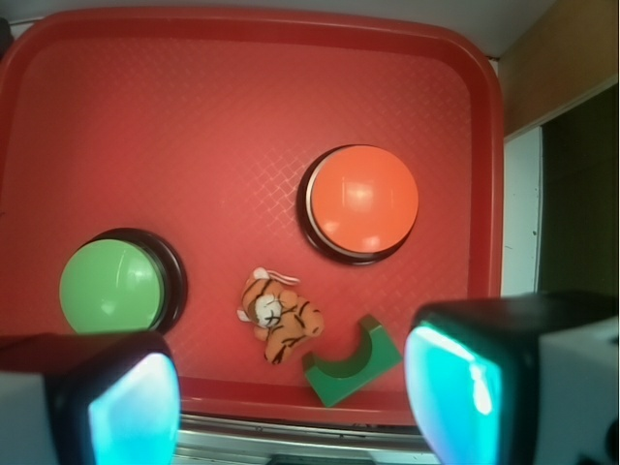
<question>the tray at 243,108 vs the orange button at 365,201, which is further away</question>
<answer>tray</answer>
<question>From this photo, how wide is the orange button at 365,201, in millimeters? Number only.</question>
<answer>73</answer>
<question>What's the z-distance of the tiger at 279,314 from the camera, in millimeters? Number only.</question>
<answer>210</answer>
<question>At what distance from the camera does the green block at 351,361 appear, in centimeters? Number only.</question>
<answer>22.6</answer>
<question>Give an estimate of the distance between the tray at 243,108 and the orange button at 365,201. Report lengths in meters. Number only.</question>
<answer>0.124</answer>
